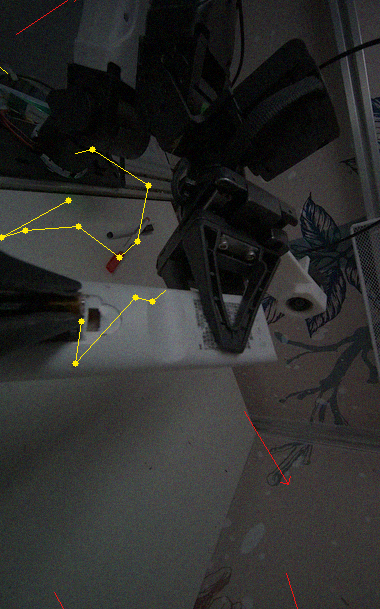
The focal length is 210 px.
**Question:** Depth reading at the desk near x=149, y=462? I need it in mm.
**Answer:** 347 millimeters

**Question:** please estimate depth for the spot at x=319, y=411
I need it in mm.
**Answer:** 605 millimeters

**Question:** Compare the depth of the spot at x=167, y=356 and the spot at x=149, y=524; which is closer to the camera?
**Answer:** the spot at x=167, y=356

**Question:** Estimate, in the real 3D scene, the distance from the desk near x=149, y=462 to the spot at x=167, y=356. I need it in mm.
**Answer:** 330 millimeters

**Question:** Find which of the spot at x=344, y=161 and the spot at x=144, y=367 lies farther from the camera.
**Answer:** the spot at x=344, y=161

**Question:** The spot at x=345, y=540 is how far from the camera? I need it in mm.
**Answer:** 416 millimeters

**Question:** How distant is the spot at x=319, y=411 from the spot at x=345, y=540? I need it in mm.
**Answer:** 252 millimeters

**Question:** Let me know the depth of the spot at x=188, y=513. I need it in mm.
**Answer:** 391 millimeters

